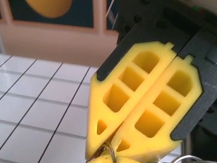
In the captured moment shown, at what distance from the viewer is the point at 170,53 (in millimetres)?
108

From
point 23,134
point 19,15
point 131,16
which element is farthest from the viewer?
point 19,15

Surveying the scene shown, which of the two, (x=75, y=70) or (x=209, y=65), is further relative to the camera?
(x=75, y=70)

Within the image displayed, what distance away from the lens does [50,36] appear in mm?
807

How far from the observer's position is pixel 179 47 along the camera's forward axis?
0.109m

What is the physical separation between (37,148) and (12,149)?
0.055 metres

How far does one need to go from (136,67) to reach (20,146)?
0.470 metres

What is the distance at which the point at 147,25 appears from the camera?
117 millimetres

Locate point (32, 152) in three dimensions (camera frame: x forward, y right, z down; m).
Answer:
(0.485, -0.169, 0.157)

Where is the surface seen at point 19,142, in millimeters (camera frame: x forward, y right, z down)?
(504, -206, 142)

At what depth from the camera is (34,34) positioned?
0.821m

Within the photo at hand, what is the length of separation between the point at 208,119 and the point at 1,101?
59.8cm

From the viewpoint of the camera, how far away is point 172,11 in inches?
4.56

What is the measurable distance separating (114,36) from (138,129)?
665 millimetres

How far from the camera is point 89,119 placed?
0.101 meters

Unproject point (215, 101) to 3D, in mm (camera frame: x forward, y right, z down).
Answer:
(139, 68, 13)

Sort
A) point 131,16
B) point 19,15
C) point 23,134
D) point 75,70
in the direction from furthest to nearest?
point 19,15, point 75,70, point 23,134, point 131,16

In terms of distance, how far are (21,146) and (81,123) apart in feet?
0.484

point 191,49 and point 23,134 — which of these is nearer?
point 191,49

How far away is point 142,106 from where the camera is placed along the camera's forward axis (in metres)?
0.100

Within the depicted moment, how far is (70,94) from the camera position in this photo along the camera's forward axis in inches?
25.37

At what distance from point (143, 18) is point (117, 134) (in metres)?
0.069
